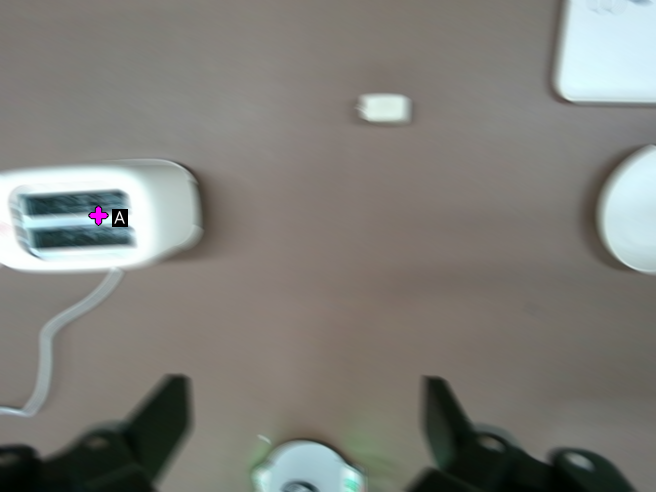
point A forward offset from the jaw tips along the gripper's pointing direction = 33 centimetres
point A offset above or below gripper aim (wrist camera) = up 8 centimetres
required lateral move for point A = left
